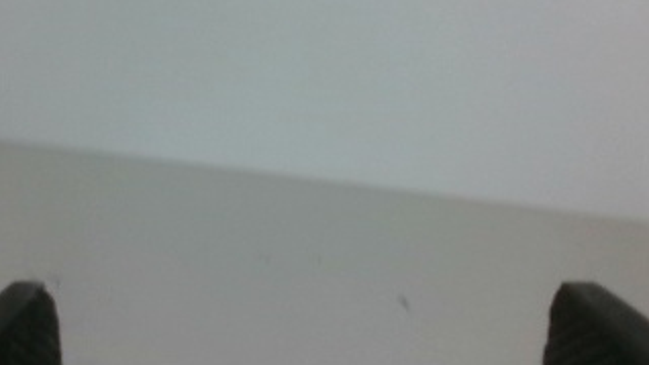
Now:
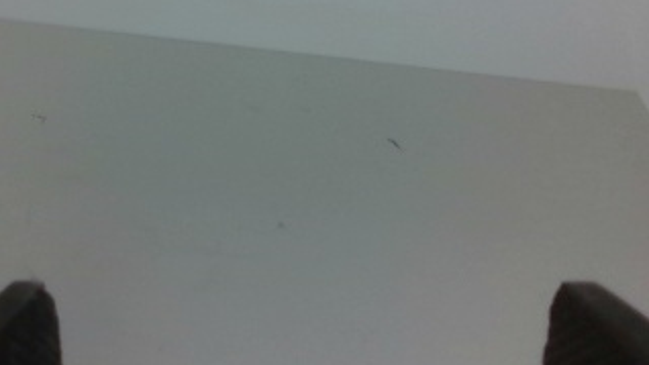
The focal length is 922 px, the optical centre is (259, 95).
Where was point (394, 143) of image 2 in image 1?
[404, 310]
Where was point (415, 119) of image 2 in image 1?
[425, 276]
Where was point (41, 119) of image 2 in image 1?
[58, 289]
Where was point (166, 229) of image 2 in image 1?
out of view
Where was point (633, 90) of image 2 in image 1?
[646, 225]
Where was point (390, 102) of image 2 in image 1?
[401, 255]
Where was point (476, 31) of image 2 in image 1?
[488, 169]
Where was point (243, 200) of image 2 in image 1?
out of view
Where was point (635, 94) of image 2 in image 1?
[648, 234]
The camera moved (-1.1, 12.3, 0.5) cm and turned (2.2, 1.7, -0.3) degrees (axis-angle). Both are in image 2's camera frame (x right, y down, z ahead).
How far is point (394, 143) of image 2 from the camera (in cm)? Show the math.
Same point in image 1: (404, 310)
Lens distortion: small
Corrected for the turn = (404, 310) rotated by (-2.2, -1.7, 0.3) degrees = (376, 347)
Parallax in y = 347 - 143 = 204 px
Pixels from centre = 347 - 95 = 252 px
Depth = (focal length × move down - pixels from centre × move ahead) / parallax = (922 × 12.3 - 252 × 0.5) / 204 = (11340.6 - 126) / 204 = 11214.6 / 204 = 55.0 cm
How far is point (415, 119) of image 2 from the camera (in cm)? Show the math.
Same point in image 1: (425, 276)
Lens distortion: small
Corrected for the turn = (425, 276) rotated by (-2.2, -1.7, 0.3) degrees = (397, 313)
Parallax in y = 313 - 119 = 194 px
Pixels from centre = 313 - 95 = 218 px
Depth = (focal length × move down - pixels from centre × move ahead) / parallax = (922 × 12.3 - 218 × 0.5) / 194 = (11340.6 - 109) / 194 = 11231.6 / 194 = 57.9 cm
